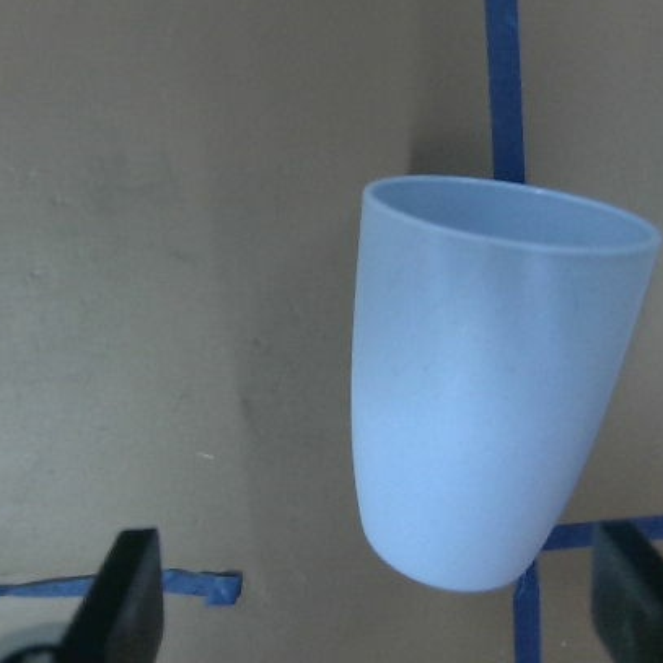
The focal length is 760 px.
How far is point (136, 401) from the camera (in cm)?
25.6
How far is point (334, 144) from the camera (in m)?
0.237
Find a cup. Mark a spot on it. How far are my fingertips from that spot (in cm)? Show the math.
Where the fingertips would meet: at (372, 547), depth ≈ 16.0 cm
Cup: at (502, 289), depth ≈ 17.9 cm
Ahead = object depth - fingertip depth = 17.9 - 16.0 = 1.9 cm
Right of the fingertips ≈ 3.2 cm
Down from the fingertips ≈ -5.4 cm
Distance = √(ahead² + right² + down²) = √(1.9² + 3.2² + (-5.4)²) = 6.6 cm
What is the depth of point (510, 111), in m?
0.235
